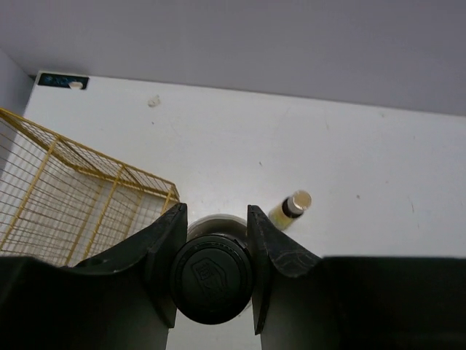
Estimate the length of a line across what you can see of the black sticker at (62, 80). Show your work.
Actual span ≈ 10.6 cm
Opposite edges: (40, 78), (87, 83)
Apparent span = sqrt((87 - 40)^2 + (83 - 78)^2) = 47 px
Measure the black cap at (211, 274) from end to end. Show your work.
Actual span ≈ 3.1 cm
Opposite edges: (211, 235), (211, 324)
Apparent span = 324 - 235 = 89 px
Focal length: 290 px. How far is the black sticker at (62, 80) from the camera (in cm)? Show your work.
Distance = focal length * actual span / apparent span = 290 * 10.6 / 47 = 65.4 cm
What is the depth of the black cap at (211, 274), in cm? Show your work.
Distance = focal length * actual span / apparent span = 290 * 3.1 / 89 = 10.1 cm
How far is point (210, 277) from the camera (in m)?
0.101
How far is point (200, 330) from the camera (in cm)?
48.7
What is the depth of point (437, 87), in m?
0.563
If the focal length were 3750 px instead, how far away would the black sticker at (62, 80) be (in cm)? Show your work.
Distance = focal length * actual span / apparent span = 3750 * 10.6 / 47 = 845.7 cm
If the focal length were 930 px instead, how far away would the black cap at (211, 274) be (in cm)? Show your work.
Distance = focal length * actual span / apparent span = 930 * 3.1 / 89 = 32.4 cm
